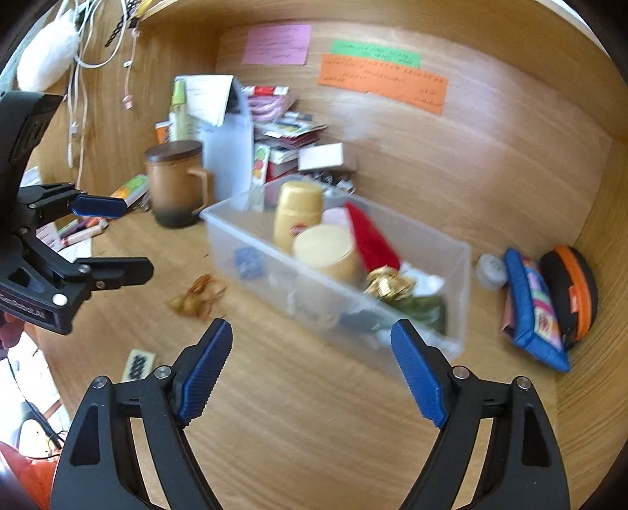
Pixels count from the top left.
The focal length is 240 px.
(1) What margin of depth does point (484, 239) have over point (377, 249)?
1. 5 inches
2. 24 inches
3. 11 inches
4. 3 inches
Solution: 1
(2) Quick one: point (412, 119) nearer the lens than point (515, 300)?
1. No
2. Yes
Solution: 1
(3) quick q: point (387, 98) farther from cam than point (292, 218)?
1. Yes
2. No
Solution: 1
